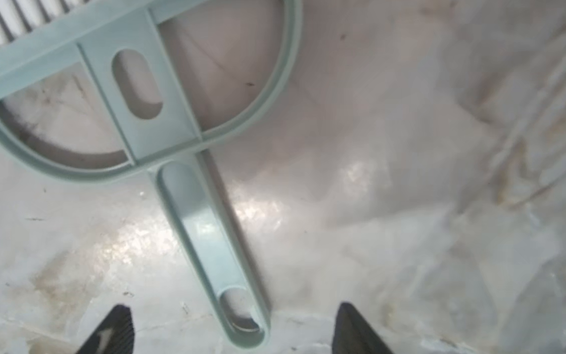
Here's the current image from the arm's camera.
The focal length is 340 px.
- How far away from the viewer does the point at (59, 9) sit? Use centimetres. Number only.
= 8.8
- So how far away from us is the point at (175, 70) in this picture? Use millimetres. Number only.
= 97
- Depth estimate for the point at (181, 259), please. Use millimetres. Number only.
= 127
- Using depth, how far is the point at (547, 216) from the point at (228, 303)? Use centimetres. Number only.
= 11.1
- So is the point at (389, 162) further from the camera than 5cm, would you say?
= Yep
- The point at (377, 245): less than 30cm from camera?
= Yep
